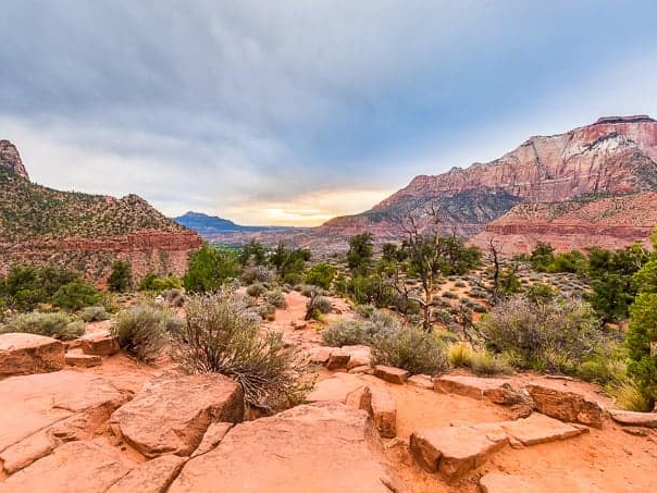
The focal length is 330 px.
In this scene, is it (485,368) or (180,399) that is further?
(485,368)

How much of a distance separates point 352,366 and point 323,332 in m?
2.85

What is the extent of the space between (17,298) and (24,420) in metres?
21.9

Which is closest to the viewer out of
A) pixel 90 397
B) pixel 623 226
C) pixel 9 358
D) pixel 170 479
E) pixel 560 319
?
pixel 170 479

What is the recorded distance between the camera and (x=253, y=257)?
36.3 meters

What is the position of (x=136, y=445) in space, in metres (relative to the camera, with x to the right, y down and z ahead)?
(-1.61, 1.67, 2.67)

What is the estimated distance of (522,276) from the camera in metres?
32.1

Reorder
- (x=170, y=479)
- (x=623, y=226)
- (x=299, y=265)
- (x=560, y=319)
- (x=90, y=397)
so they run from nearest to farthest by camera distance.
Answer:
(x=170, y=479), (x=90, y=397), (x=560, y=319), (x=299, y=265), (x=623, y=226)

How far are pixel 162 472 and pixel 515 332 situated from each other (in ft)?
29.3

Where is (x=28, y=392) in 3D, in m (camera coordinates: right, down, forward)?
(-3.62, 1.76, 3.79)

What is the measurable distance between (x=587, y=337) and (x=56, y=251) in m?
51.3

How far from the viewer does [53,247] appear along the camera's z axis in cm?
3964

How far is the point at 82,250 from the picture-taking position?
4185cm

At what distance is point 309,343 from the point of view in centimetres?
964

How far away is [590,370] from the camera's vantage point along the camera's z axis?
761cm

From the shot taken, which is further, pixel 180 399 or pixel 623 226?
pixel 623 226

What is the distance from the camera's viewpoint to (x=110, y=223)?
155ft

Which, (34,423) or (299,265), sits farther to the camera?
(299,265)

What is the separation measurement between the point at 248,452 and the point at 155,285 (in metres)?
29.4

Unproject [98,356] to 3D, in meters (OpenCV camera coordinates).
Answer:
(-4.26, 2.03, 5.85)

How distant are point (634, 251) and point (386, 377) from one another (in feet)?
15.8

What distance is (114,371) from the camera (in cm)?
564

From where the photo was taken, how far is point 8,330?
7.50m
